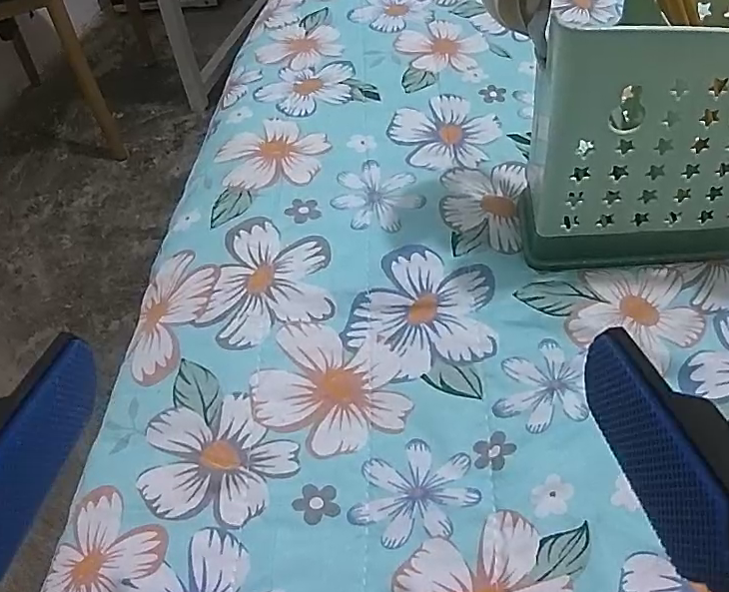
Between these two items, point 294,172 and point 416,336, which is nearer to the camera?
point 416,336

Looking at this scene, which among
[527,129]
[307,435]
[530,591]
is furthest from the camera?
[527,129]

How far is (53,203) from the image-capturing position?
1.08 meters

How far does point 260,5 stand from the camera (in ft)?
4.61

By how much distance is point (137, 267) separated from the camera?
3.208 feet

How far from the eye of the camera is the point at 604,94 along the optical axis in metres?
0.22

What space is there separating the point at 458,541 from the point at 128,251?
902 mm

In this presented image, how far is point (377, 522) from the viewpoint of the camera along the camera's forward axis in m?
0.24

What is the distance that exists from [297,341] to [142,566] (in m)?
0.13

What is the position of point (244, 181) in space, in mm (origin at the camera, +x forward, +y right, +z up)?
(346, -70, 65)

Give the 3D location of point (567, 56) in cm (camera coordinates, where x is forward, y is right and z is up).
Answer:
(20.6, 7.7, 8.6)

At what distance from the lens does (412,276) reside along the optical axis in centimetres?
30.3

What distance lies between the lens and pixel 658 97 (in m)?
0.22

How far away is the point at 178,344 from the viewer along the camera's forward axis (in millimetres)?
292

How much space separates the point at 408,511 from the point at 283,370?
0.09 m

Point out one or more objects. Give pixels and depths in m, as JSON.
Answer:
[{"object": "floral tablecloth", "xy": [339, 382], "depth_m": 0.275}, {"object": "mint-green utensil holder", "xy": [708, 144], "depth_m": 0.235}]

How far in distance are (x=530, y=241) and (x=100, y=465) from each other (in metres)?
0.24

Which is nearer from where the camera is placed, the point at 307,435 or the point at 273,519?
the point at 273,519
